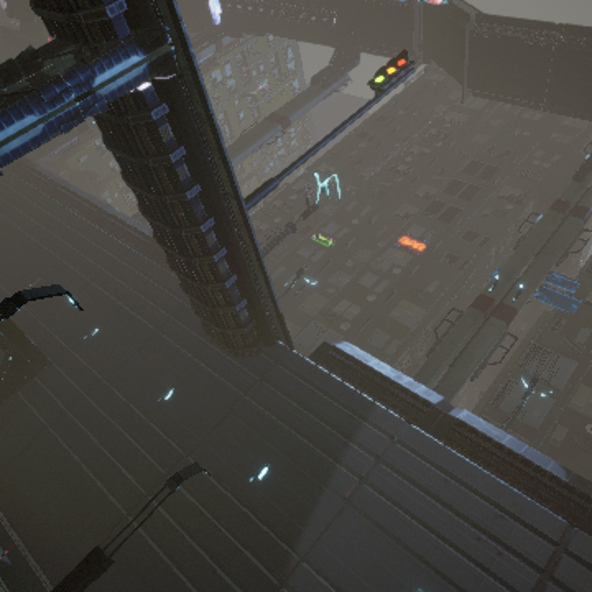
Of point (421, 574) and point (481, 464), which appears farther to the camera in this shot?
point (481, 464)

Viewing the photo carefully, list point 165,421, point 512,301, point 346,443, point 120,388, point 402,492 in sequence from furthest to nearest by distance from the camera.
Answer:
point 512,301 → point 120,388 → point 165,421 → point 346,443 → point 402,492

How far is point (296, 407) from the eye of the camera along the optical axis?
20.5m

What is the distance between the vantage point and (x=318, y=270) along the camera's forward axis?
39888 millimetres

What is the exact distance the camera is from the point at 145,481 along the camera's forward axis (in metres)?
19.7

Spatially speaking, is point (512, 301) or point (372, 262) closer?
point (512, 301)

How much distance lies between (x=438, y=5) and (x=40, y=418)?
3821cm

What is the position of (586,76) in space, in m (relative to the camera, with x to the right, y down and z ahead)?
(18.21, -13.71, 32.52)

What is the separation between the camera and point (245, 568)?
16.9m

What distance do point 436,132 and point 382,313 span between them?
2095cm

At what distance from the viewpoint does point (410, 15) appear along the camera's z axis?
136 ft

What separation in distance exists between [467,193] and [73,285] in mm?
30075

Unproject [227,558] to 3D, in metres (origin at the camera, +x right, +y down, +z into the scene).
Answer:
(-2.20, 8.60, 17.24)

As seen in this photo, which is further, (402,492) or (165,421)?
(165,421)

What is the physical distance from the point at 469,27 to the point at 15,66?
31688 mm

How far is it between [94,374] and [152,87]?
14.2 metres

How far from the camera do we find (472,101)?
50.4m

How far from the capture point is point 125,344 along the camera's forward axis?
2483cm

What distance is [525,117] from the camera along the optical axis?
155 feet

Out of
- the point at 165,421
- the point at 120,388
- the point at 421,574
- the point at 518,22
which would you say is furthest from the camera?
the point at 518,22

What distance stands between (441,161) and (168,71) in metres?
37.2

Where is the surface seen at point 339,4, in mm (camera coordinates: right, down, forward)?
(3843, -25139, 45463)

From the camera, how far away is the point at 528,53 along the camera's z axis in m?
34.1
